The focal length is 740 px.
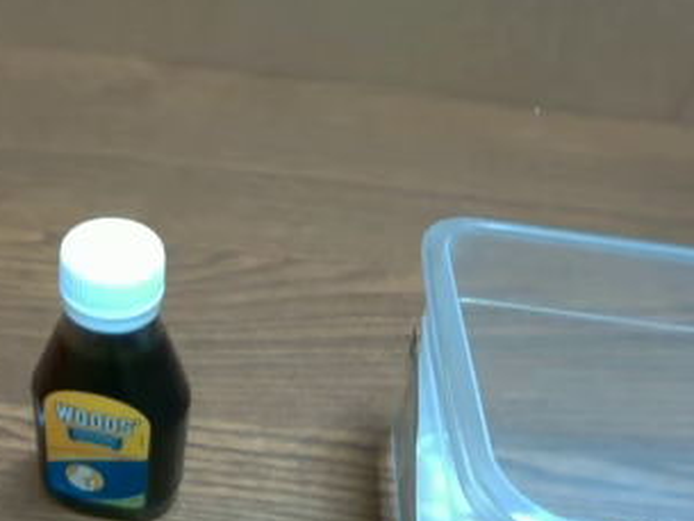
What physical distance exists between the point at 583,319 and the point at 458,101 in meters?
0.380

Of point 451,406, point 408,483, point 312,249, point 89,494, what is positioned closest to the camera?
point 451,406

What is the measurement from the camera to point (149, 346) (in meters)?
0.214

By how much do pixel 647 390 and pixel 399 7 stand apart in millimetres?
371

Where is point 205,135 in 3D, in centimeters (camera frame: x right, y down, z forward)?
(-9.6, -8.4, 49.5)

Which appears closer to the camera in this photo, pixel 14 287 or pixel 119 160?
pixel 14 287

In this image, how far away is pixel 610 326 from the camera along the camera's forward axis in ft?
0.893

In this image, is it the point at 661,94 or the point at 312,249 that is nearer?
the point at 312,249

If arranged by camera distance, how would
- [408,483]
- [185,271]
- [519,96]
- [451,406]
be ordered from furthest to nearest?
[519,96]
[185,271]
[408,483]
[451,406]

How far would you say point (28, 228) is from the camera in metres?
0.378

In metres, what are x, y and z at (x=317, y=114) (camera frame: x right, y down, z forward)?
(-0.024, -0.107, 0.550)

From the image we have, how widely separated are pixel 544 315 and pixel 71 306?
161 mm

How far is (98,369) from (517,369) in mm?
162

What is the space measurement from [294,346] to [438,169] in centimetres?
21.6

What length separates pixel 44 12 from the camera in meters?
0.547

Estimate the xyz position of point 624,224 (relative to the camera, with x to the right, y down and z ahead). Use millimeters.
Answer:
(175, -23, 505)

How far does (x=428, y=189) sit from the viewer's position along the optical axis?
1.620 ft

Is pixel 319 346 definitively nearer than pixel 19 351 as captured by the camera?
No

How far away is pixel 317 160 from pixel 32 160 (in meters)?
0.182

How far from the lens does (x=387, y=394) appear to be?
0.336 m

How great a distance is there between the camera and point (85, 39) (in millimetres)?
563

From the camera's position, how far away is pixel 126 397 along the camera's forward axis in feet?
0.707

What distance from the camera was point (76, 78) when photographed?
52.8 cm
